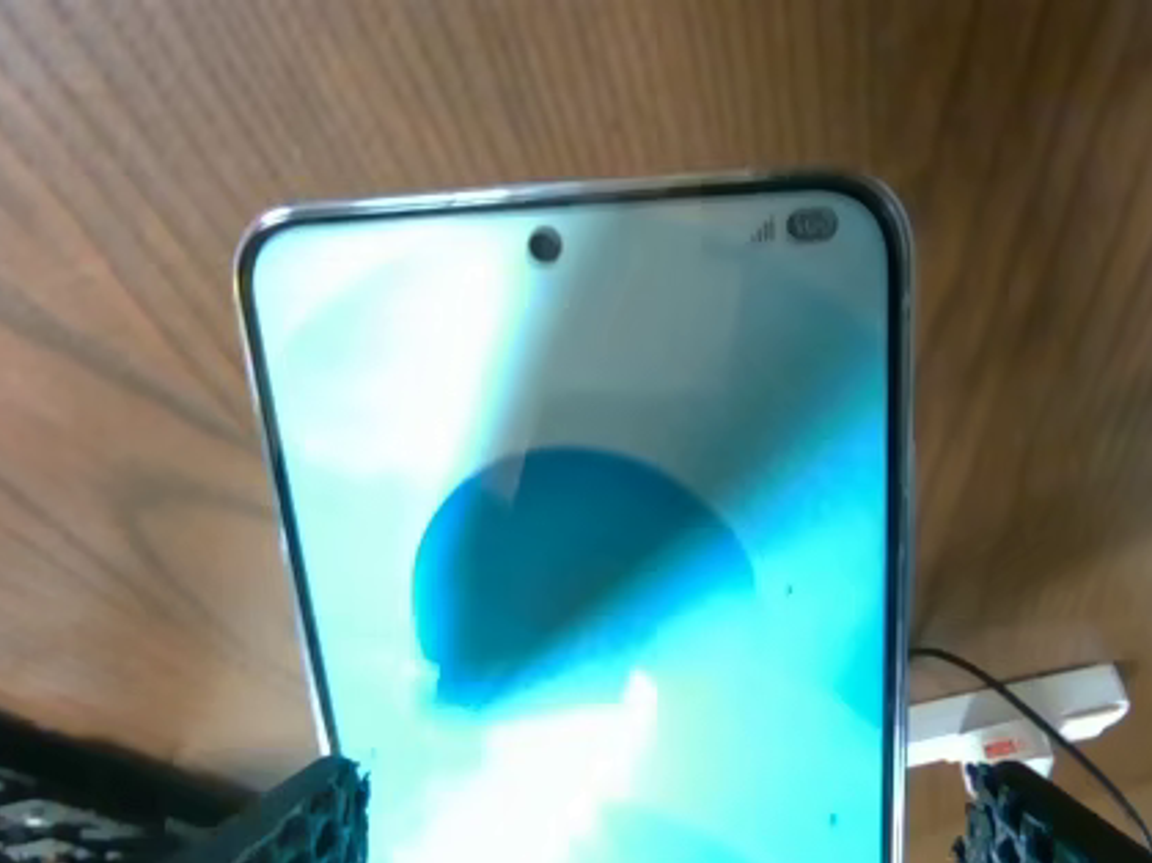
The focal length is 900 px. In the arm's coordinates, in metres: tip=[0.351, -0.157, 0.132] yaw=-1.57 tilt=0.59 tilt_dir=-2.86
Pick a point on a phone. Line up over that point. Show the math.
Phone: pixel (589, 496)
Where the gripper would land: (642, 737)
Offset right in the picture ≈ -0.002 m
Offset up in the picture ≈ 0.020 m
Picture right, in the arm's axes = (cos(yaw), sin(yaw)) = (cos(-1.57), sin(-1.57)) = (0.001, -1.000)
Picture up, in the arm's axes = (-sin(yaw), cos(yaw)) = (1.000, 0.001)
Move = offset right × picture right + offset up × picture up = -0.002 × (0.001, -1.000) + 0.020 × (1.000, 0.001) = (0.020, 0.002) m
Goal = tip + move = (0.351, -0.157) + (0.020, 0.002) = (0.371, -0.155) m
Length of the move = √(0.020² + 0.002²) = 0.02010 m
Already lined up (within 0.02 m)? 0.02010 ≥ 0.02, so no
